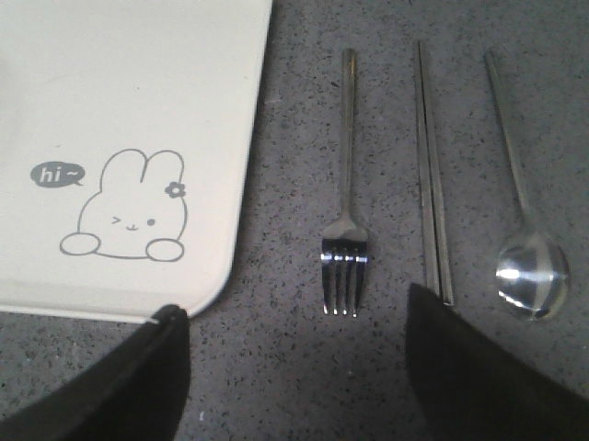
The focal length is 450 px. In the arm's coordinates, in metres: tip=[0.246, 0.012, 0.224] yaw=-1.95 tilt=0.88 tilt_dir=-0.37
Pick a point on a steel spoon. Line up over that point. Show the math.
Steel spoon: at (532, 275)
Going straight down, the gripper lands at: (305, 396)
Offset right in the image ≈ 0.120 m
Offset up in the image ≈ 0.058 m
Image right, in the arm's axes = (cos(yaw), sin(yaw)) = (cos(-1.95), sin(-1.95)) = (-0.370, -0.929)
Image up, in the arm's axes = (-sin(yaw), cos(yaw)) = (0.929, -0.370)
Move = offset right × image right + offset up × image up = 0.120 × (-0.370, -0.929) + 0.058 × (0.929, -0.370) = (0.009, -0.133) m
Target = tip + move = (0.246, 0.012) + (0.009, -0.133) = (0.255, -0.121) m
Distance to move = √(0.009² + (-0.133)²) = 0.133 m
Lined up before the move (within 0.02 m)? 0.133 ≥ 0.02, so no
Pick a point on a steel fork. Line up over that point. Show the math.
Steel fork: at (344, 257)
Going straight down, the gripper lands at: (305, 396)
Offset right in the image ≈ 0.023 m
Offset up in the image ≈ 0.067 m
Image right, in the arm's axes = (cos(yaw), sin(yaw)) = (cos(-1.95), sin(-1.95)) = (-0.370, -0.929)
Image up, in the arm's axes = (-sin(yaw), cos(yaw)) = (0.929, -0.370)
Move = offset right × image right + offset up × image up = 0.023 × (-0.370, -0.929) + 0.067 × (0.929, -0.370) = (0.054, -0.046) m
Target = tip + move = (0.246, 0.012) + (0.054, -0.046) = (0.300, -0.034) m
Distance to move = √(0.054² + (-0.046)²) = 0.071 m
Lined up before the move (within 0.02 m)? 0.071 ≥ 0.02, so no
